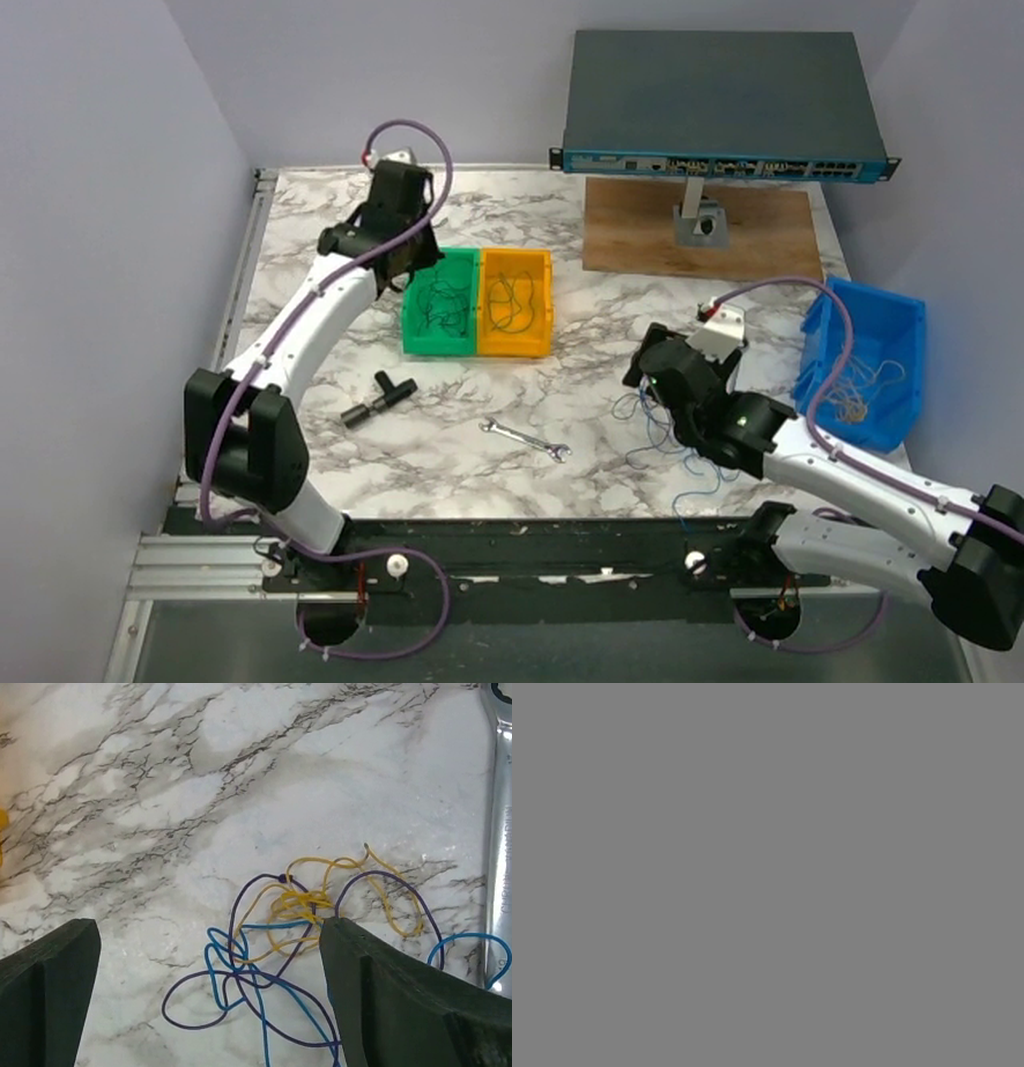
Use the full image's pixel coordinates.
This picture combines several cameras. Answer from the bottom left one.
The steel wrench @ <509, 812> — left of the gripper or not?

no

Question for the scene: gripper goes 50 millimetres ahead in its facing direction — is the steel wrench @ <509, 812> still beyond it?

yes

